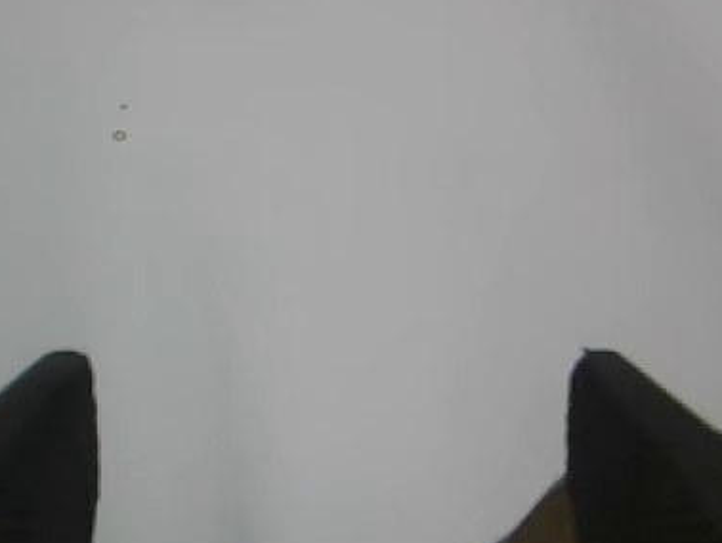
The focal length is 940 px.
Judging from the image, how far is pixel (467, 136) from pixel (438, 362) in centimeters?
Approximately 11.7cm.

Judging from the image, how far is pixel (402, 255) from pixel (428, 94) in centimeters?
Approximately 9.3cm.

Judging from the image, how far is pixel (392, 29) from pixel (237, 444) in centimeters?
Approximately 22.8cm.

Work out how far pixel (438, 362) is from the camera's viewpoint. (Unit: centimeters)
The depth is 37.9cm.

